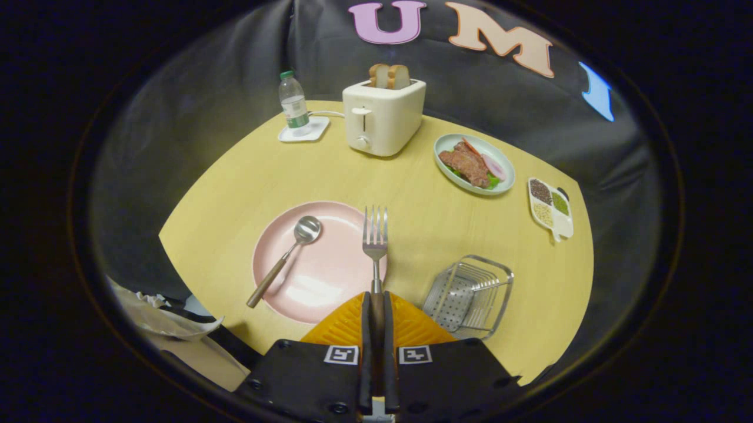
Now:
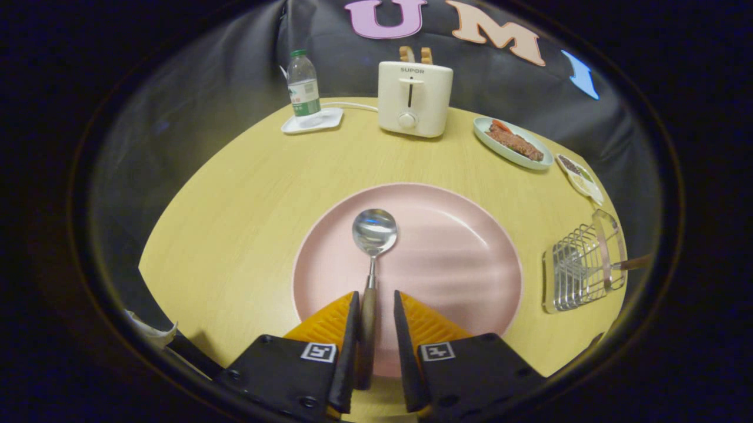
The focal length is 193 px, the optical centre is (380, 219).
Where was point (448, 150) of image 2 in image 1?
[397, 169]
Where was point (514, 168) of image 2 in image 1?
[457, 190]
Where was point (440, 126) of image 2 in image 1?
[393, 146]
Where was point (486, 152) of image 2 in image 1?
[436, 173]
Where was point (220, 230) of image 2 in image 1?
[226, 216]
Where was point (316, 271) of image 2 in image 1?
[269, 249]
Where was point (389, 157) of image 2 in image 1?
[342, 173]
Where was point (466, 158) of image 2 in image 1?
[409, 178]
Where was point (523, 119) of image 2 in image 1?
[517, 133]
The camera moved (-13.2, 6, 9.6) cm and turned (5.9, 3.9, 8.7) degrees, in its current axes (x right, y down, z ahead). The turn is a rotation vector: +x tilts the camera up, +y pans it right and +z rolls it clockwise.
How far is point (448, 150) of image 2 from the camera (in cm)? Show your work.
In image 1: (397, 169)
Lens distortion: too large to triangulate
Depth by eye ≈ 31.4 cm
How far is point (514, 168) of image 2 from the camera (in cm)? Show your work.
In image 1: (457, 190)
Lens distortion: too large to triangulate
Depth by eye ≈ 29.1 cm
